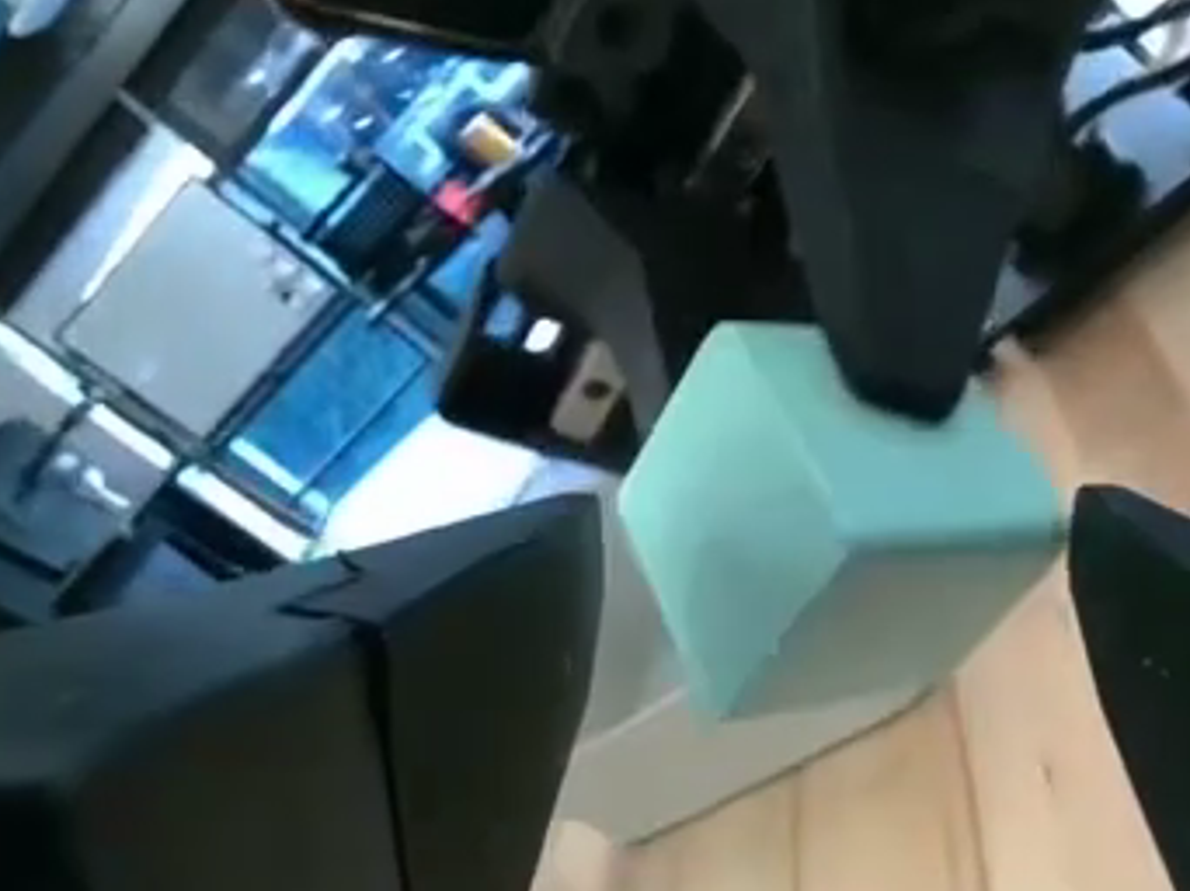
### What's the grasp width for the turquoise block? Give it in cm. A rough figure will do. Say it as you would aloud.
Four centimetres

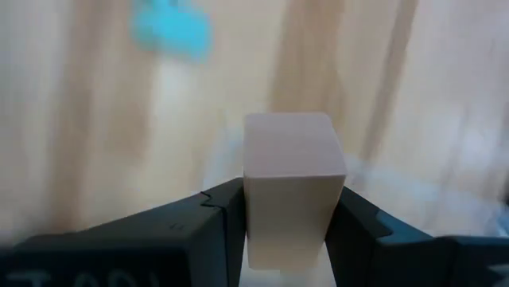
### What's the grasp width for the held block? Give it in cm. A rough figure will do. Say it as you would aloud.
Three centimetres

